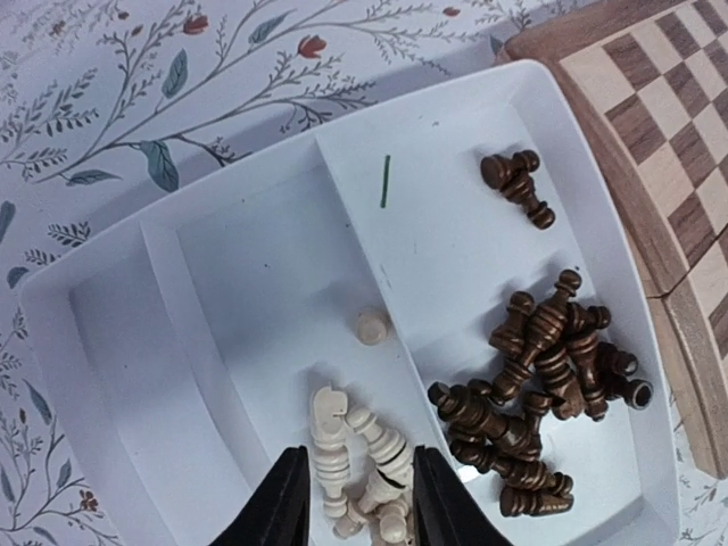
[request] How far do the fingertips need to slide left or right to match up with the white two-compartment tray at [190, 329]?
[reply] left: 7 cm
